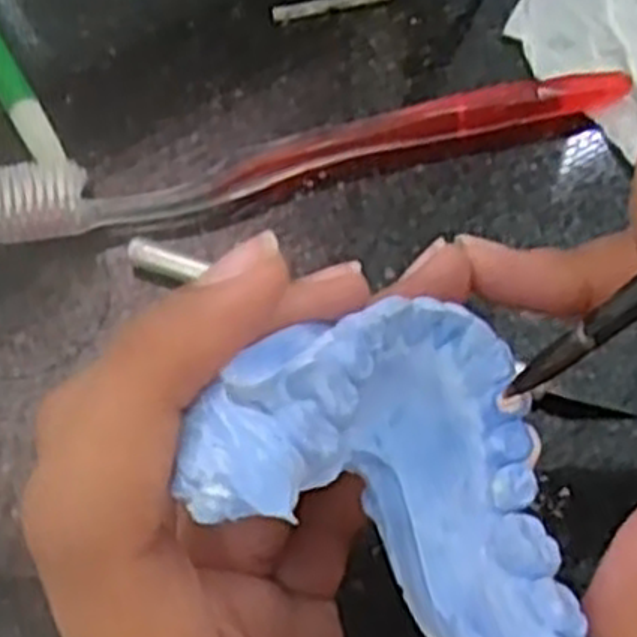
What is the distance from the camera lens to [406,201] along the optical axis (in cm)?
29.9

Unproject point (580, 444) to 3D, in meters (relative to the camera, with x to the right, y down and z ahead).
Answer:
(0.066, 0.032, 0.266)

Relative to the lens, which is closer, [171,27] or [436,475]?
[436,475]

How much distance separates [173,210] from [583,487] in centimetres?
13.3

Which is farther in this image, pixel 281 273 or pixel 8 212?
pixel 8 212

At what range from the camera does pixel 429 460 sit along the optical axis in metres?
0.17

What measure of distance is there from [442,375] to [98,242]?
0.16m

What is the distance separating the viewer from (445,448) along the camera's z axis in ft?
0.55

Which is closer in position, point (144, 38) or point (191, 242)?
point (191, 242)

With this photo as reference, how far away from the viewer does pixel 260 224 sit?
0.30 metres

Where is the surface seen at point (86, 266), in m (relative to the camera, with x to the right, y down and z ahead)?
(-0.064, -0.014, 0.296)

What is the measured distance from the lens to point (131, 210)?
0.978 ft

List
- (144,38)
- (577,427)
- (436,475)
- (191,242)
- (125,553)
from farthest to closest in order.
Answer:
(144,38), (191,242), (577,427), (436,475), (125,553)

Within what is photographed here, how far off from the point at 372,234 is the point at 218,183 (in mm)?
45

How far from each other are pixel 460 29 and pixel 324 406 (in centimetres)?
21.4

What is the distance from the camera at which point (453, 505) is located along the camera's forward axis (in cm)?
16.4

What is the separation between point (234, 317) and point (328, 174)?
0.18 meters

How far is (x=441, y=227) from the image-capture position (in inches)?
11.59

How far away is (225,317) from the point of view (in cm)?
12.7

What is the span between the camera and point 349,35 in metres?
0.32

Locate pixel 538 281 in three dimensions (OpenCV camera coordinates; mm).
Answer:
(37, -6, 182)

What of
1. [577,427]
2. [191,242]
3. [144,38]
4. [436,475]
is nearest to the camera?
[436,475]

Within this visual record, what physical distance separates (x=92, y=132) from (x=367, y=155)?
79 millimetres
